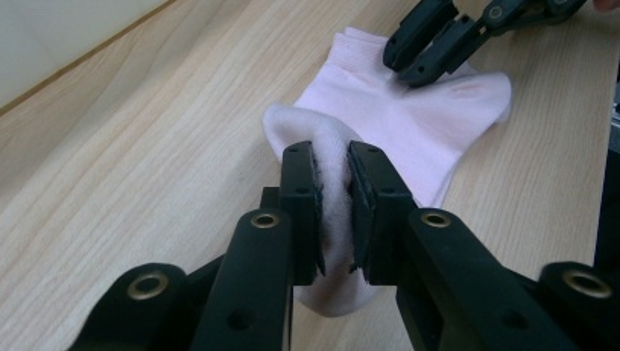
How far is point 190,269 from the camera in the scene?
13.2cm

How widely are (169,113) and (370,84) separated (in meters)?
0.107

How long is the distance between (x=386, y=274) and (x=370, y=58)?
0.470 feet

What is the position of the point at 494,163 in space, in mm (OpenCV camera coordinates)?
(93, -6, 165)

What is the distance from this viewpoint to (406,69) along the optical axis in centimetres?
17.2

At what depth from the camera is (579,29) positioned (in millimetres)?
221

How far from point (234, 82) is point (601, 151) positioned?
0.198 metres

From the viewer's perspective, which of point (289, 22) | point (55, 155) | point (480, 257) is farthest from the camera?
point (289, 22)

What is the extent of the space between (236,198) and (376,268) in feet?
0.288

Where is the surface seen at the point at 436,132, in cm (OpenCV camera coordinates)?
(5.8, -1.9, 15.1)

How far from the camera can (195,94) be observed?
0.574 feet

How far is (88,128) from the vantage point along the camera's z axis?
0.161 metres

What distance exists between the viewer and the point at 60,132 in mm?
159

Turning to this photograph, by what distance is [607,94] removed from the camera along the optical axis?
0.633 feet

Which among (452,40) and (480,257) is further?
(452,40)

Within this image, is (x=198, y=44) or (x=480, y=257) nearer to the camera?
(x=480, y=257)

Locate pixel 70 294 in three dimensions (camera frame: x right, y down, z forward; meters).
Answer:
(-0.092, 0.046, 0.125)

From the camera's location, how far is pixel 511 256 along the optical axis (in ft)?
0.468

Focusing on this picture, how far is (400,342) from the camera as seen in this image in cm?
12.4

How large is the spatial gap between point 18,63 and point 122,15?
0.058 metres

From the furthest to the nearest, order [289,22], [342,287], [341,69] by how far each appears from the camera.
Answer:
[289,22]
[341,69]
[342,287]

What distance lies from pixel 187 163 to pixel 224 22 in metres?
0.103
